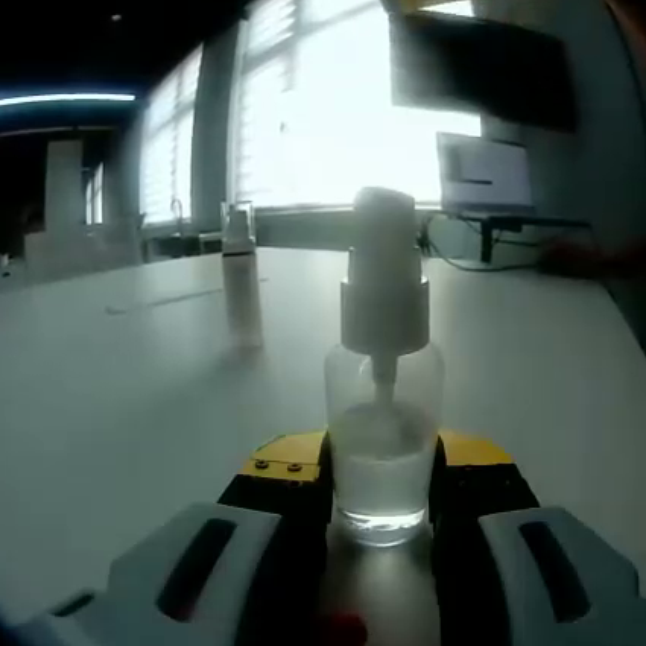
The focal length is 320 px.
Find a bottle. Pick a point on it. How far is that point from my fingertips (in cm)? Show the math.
Where the fingertips would meet: pixel (360, 421), depth ≈ 12.4 cm
Bottle: pixel (383, 374), depth ≈ 7.3 cm
Forward = object depth − fingertip depth = 7.3 − 12.4 = -5.1 cm
Right of the fingertips ≈ 0.7 cm
Down from the fingertips ≈ -3.2 cm
Distance = √(forward² + right² + down²) = √((-5.1)² + 0.7² + (-3.2)²) = 6.1 cm
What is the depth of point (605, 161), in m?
0.713
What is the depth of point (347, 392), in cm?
7.8
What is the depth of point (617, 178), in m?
0.691
